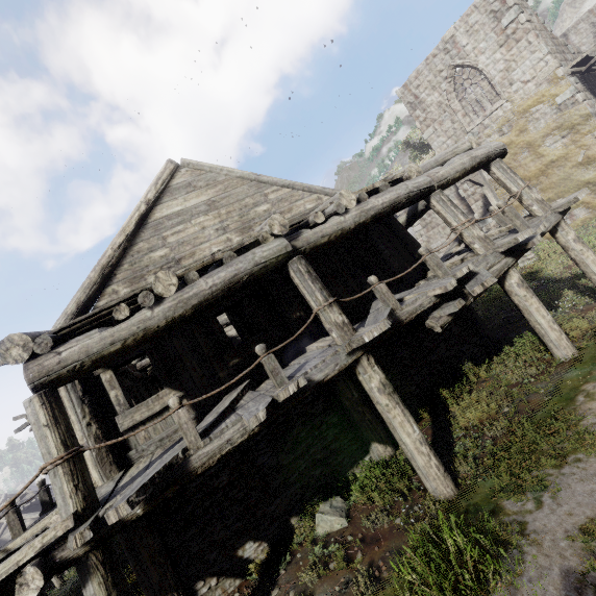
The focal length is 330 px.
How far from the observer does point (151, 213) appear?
324 inches

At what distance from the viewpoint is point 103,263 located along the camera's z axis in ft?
24.6

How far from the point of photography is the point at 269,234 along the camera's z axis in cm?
626

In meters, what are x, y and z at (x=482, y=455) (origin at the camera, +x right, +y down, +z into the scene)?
(3.21, 2.74, 5.95)

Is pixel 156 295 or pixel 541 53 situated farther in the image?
pixel 541 53

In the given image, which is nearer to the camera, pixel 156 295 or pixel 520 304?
pixel 156 295

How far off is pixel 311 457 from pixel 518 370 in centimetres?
505

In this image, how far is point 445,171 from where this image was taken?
8084mm

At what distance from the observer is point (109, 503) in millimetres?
4281

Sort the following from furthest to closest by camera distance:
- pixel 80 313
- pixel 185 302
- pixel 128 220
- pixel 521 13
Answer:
1. pixel 521 13
2. pixel 128 220
3. pixel 80 313
4. pixel 185 302

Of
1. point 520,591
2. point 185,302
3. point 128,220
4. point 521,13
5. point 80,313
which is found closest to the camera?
point 520,591

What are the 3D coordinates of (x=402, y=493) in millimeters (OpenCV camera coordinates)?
(1887, 3539, 6149)

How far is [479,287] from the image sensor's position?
21.2 feet

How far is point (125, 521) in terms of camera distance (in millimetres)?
4140

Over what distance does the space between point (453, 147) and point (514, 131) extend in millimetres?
9854

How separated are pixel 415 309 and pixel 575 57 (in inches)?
744

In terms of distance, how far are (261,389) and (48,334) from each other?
3605mm

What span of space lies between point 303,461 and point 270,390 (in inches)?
98.1

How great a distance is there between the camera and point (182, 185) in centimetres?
864

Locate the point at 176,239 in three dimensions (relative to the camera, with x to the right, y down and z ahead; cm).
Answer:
(-306, -149, 826)

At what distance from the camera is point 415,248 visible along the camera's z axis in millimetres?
9799

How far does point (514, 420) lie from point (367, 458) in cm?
301

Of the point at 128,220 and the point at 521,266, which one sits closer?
the point at 128,220
